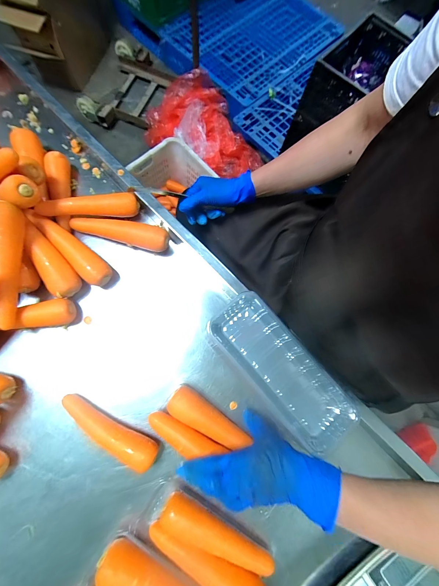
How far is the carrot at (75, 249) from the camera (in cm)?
42.6
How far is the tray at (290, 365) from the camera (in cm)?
35.1
